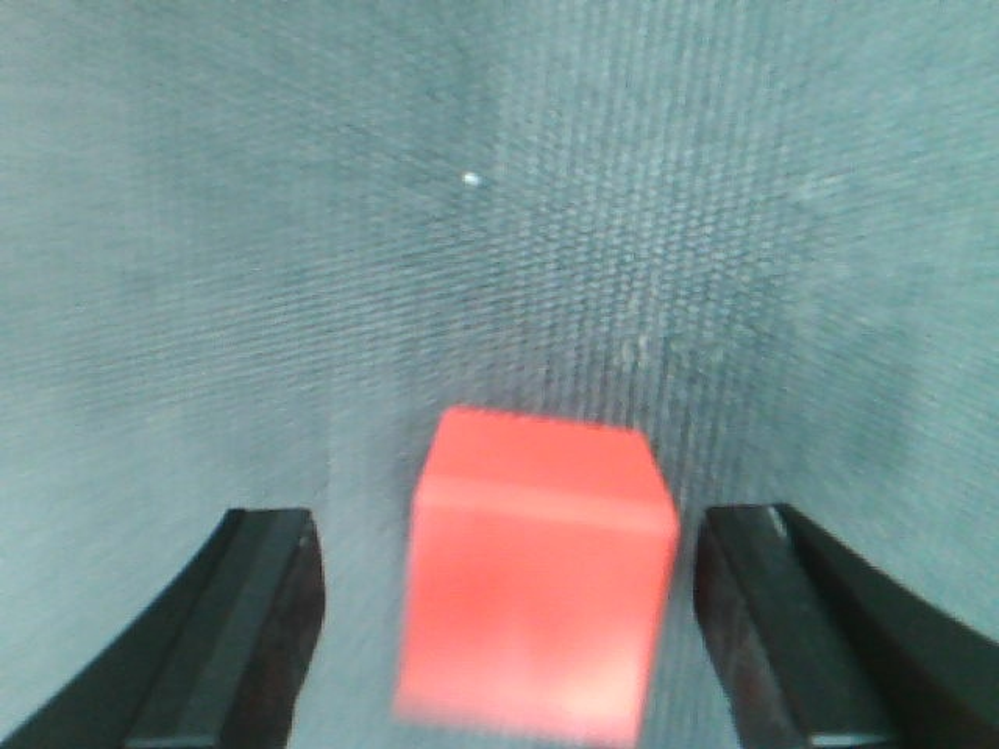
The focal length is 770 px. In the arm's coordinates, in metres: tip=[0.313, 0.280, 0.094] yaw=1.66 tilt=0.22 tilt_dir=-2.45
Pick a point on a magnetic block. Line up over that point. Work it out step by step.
Magnetic block: pixel (537, 593)
Where the gripper would land: (500, 541)
Offset right in the image ≈ 0.006 m
Offset up in the image ≈ 0.002 m
Image right, in the arm's axes = (cos(yaw), sin(yaw)) = (cos(1.66), sin(1.66)) = (-0.089, 0.996)
Image up, in the arm's axes = (-sin(yaw), cos(yaw)) = (-0.996, -0.089)
Move = offset right × image right + offset up × image up = 0.006 × (-0.089, 0.996) + 0.002 × (-0.996, -0.089) = (-0.003, 0.006) m
Target = tip + move = (0.313, 0.280) + (-0.003, 0.006) = (0.310, 0.286) m
Distance to move = √((-0.003)² + 0.006²) = 0.007 m
Lined up already (within 0.02 m)? 0.007 < 0.02, so yes
